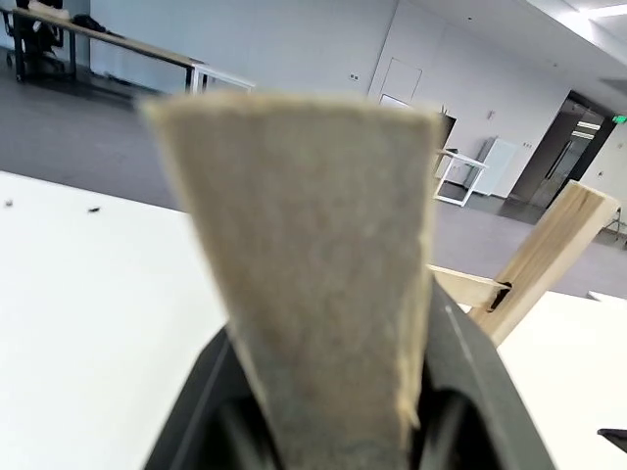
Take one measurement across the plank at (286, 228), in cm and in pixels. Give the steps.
Physical size ≈ 6.4 cm
Endpoints: (275, 440), (293, 97)
Size in pixels = √((293 - 275)² + (440 - 97)²) = 343 px
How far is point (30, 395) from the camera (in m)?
0.207
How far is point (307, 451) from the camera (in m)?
0.062
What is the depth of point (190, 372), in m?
0.064
